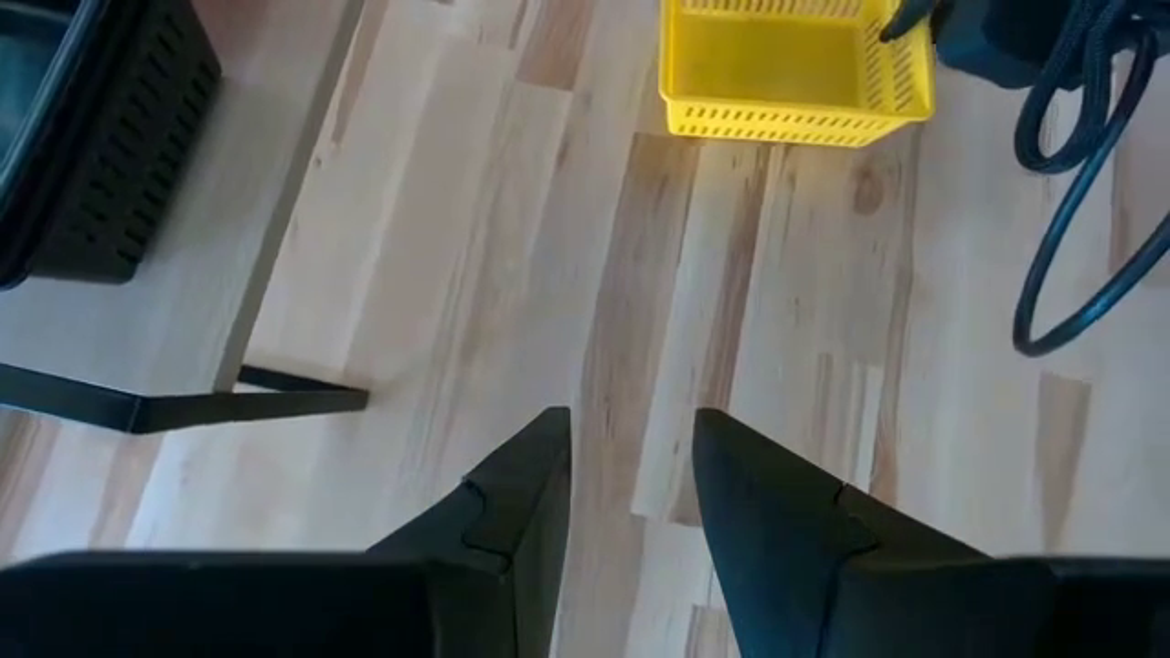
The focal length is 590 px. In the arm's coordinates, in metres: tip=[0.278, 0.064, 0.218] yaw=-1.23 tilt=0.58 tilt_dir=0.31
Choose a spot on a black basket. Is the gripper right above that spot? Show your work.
Black basket: at (99, 145)
Where the gripper would land: (603, 461)
Error right in the image ≈ -0.143 m
Error up in the image ≈ 0.081 m
Image right, in the arm's axes = (cos(yaw), sin(yaw)) = (cos(-1.23), sin(-1.23)) = (0.334, -0.942)
Image up, in the arm's axes = (-sin(yaw), cos(yaw)) = (0.942, 0.334)
Move = error right × image right + error up × image up = -0.143 × (0.334, -0.942) + 0.081 × (0.942, 0.334) = (0.029, 0.162) m
Target = tip + move = (0.278, 0.064) + (0.029, 0.162) = (0.307, 0.226) m
Distance to move = √(0.029² + 0.162²) = 0.165 m
Lined up (within 0.02 m)? 0.165 ≥ 0.02, so no
